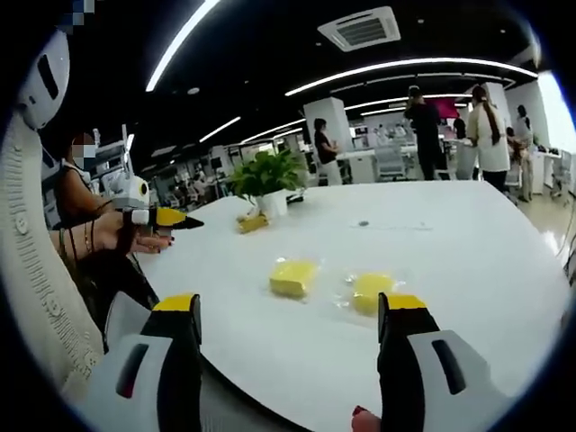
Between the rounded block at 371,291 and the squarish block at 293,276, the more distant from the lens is the squarish block.
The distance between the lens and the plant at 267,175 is 30.8 inches.
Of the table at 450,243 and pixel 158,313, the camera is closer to pixel 158,313.
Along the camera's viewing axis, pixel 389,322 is 2.9 inches out.
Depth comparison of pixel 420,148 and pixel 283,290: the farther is pixel 420,148.
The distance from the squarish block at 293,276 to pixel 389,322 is 13.1 inches.
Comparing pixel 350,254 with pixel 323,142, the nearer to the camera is pixel 350,254.
